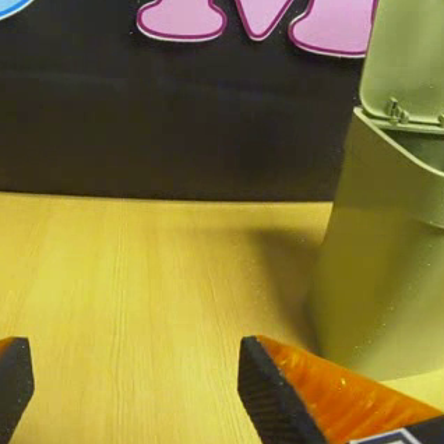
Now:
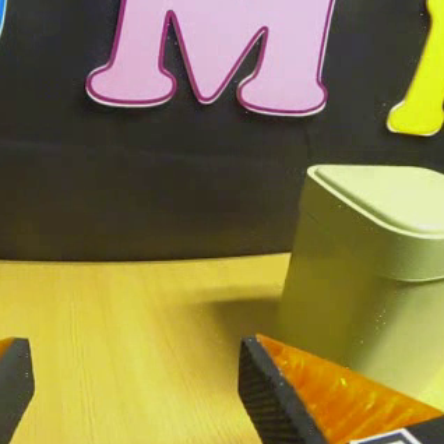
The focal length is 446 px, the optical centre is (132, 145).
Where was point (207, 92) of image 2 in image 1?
[258, 29]
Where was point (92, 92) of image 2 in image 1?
[143, 27]
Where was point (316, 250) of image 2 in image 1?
[356, 191]
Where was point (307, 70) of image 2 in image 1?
[361, 10]
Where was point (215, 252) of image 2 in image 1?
[267, 195]
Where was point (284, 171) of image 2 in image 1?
[335, 109]
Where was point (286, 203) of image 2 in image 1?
[335, 144]
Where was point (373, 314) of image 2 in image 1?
[405, 259]
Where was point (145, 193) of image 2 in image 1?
[197, 131]
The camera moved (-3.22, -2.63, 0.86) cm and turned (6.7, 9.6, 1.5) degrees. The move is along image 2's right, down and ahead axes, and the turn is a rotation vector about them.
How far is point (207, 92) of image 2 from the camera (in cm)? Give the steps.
Same point in image 1: (258, 29)
Lens distortion: too large to triangulate
Depth ≈ 57.0 cm
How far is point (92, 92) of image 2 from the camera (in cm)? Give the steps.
Same point in image 1: (143, 27)
Lens distortion: too large to triangulate
Depth ≈ 54.4 cm
